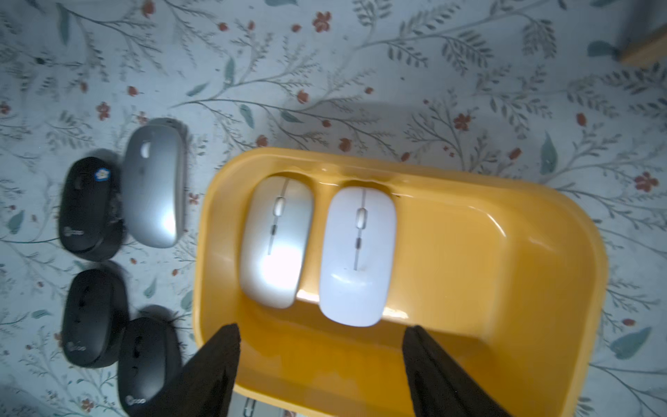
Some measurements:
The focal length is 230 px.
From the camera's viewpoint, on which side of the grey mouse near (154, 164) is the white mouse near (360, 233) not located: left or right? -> left
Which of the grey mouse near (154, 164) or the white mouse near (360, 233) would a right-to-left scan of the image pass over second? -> the grey mouse
